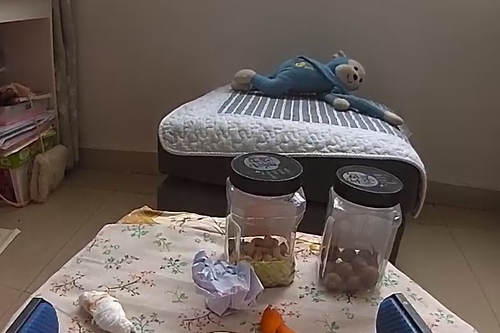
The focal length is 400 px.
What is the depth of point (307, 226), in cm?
83.3
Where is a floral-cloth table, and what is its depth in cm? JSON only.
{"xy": [122, 261], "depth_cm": 57.7}
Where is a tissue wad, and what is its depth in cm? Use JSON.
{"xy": [107, 313], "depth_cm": 44.3}
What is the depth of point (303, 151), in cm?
76.4
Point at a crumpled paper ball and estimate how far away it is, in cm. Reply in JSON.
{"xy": [225, 281], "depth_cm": 46.1}
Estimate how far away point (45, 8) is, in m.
1.176
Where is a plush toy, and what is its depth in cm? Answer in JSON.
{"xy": [316, 82], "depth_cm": 102.8}
